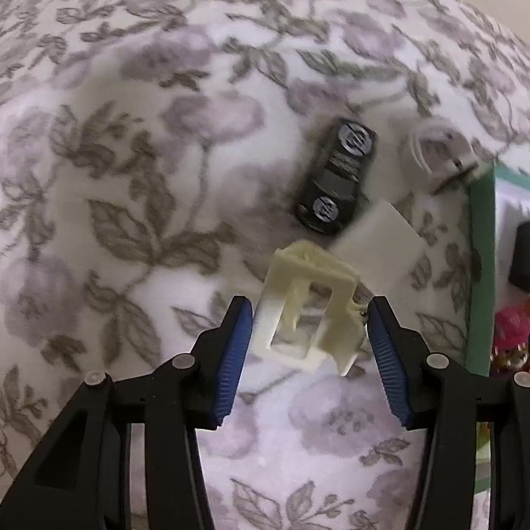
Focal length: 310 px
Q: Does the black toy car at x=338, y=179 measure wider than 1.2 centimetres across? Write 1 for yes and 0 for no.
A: 1
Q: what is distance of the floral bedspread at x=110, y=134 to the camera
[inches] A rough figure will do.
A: Approx. 6 inches.
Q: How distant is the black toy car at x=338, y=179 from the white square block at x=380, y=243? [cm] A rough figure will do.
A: Approx. 4 centimetres.
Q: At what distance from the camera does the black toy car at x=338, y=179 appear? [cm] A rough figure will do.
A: Approx. 16 centimetres.
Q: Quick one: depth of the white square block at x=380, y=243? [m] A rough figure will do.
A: Approx. 0.15 metres.
